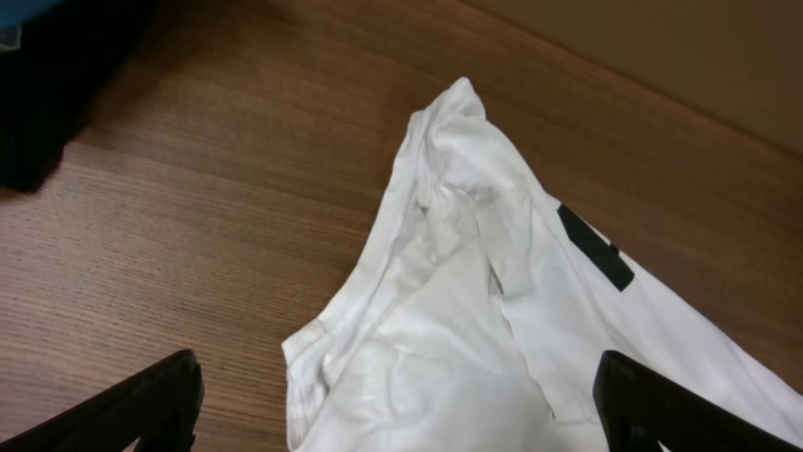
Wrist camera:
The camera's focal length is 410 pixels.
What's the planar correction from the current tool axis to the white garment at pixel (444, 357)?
right: 2.8 centimetres and down: 12.1 centimetres

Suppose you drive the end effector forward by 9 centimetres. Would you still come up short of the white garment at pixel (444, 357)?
yes

